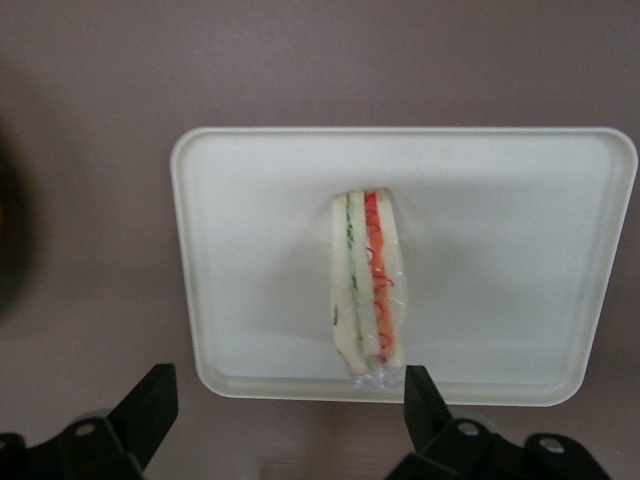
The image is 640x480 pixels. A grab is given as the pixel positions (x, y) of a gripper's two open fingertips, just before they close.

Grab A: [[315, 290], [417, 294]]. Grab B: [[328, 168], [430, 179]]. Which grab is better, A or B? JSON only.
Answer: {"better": "A", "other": "misses"}

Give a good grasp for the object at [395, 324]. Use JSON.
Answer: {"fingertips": [[316, 285], [416, 284]]}

